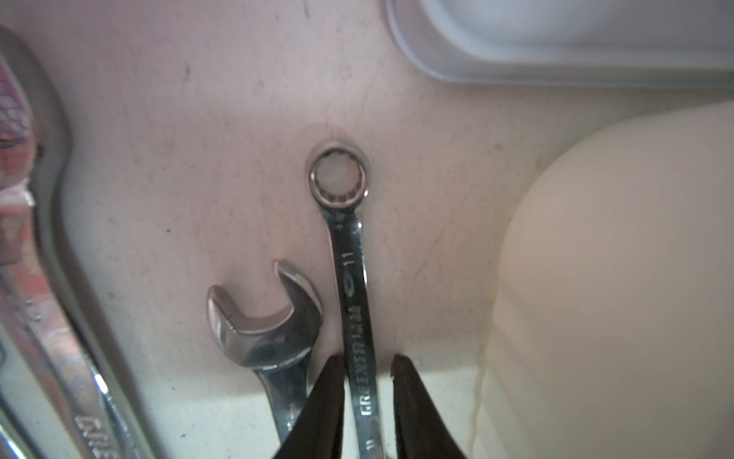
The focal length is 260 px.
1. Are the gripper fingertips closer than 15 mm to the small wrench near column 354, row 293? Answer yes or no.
No
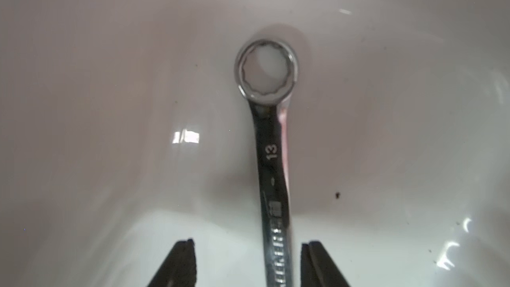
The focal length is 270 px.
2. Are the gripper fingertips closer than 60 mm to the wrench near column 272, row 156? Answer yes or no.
Yes
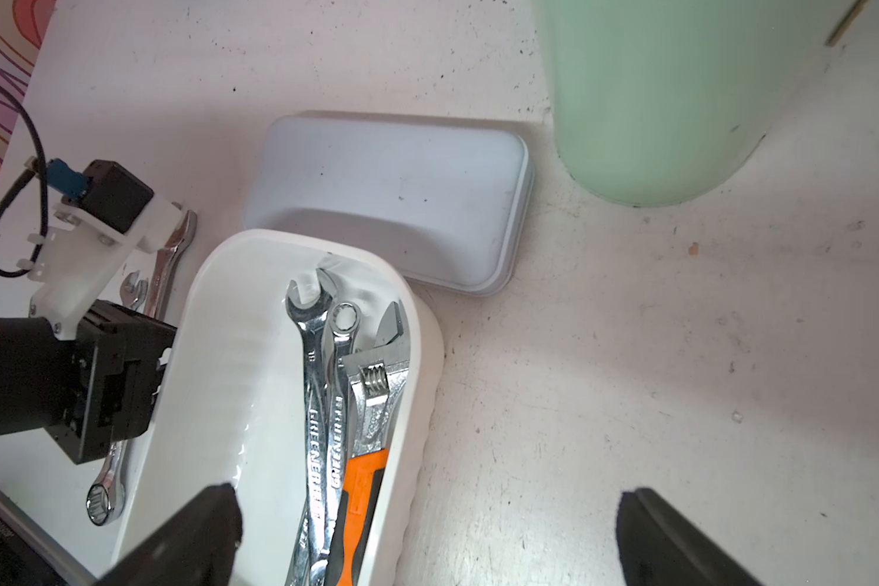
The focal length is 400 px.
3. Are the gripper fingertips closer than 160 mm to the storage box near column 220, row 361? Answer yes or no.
No
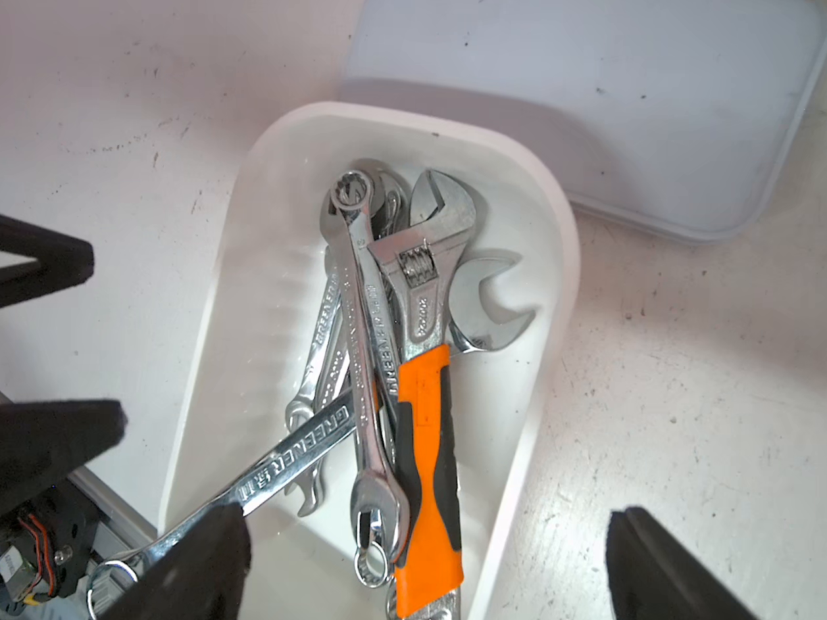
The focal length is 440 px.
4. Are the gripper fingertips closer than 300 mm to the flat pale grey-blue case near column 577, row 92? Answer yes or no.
Yes
